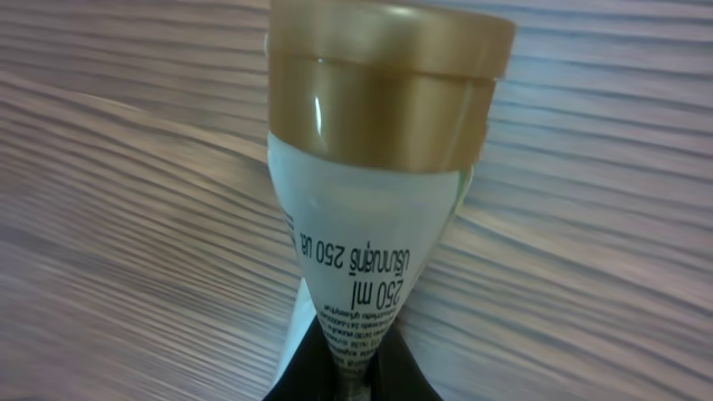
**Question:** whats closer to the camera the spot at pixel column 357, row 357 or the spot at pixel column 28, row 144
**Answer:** the spot at pixel column 357, row 357

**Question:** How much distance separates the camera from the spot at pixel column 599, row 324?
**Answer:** 0.130 m

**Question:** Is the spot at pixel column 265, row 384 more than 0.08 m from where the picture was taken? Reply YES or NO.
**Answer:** YES

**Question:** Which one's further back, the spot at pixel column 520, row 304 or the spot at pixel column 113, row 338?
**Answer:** the spot at pixel column 113, row 338

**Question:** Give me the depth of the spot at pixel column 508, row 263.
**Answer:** 0.132 m

